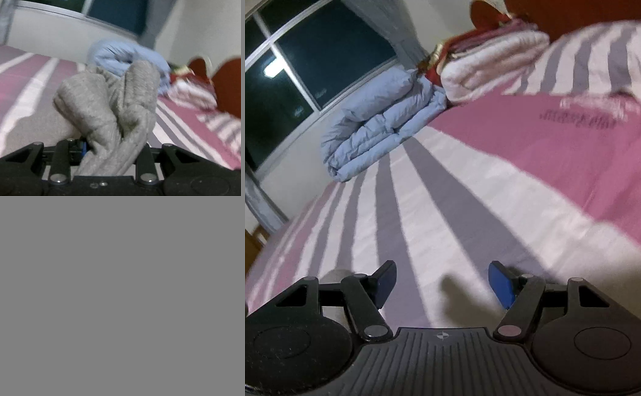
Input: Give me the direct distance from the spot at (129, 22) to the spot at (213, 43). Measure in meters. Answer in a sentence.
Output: The estimated distance from the spot at (213, 43) to the spot at (129, 22) is 1.03 m.
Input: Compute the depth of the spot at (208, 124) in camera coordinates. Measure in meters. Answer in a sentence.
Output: Relative to the camera, the spot at (208, 124) sits at a depth of 0.81 m.
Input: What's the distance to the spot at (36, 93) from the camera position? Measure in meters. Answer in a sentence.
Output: The camera is separated from the spot at (36, 93) by 0.41 m.
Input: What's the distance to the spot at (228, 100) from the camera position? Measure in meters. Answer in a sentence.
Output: The spot at (228, 100) sits 1.06 m from the camera.
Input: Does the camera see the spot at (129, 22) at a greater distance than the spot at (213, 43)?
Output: yes
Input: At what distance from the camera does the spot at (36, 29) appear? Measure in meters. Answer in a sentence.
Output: The spot at (36, 29) has a depth from the camera of 1.33 m.
